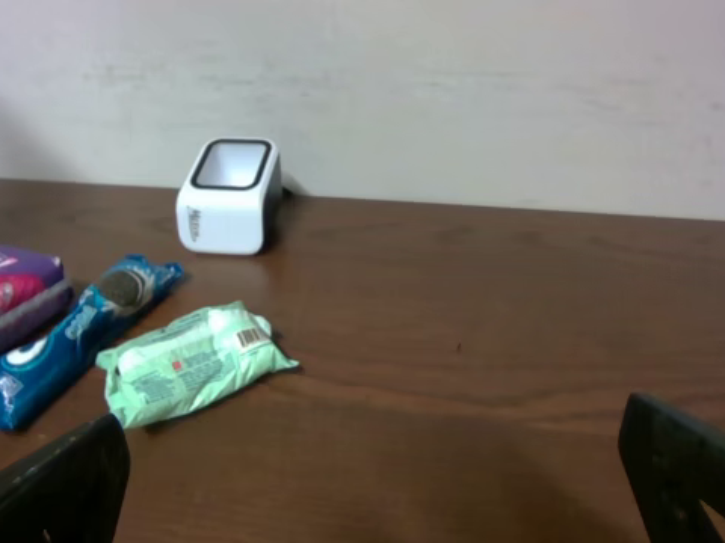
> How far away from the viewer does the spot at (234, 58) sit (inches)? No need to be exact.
In camera coordinates, the spot at (234, 58) has a depth of 22 in.
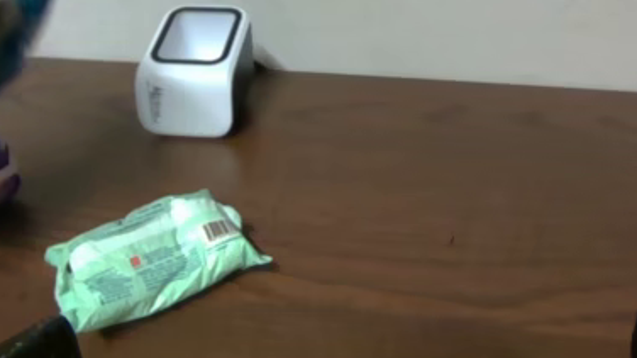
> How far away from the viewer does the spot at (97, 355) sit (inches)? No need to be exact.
In camera coordinates, the spot at (97, 355) has a depth of 12 in.
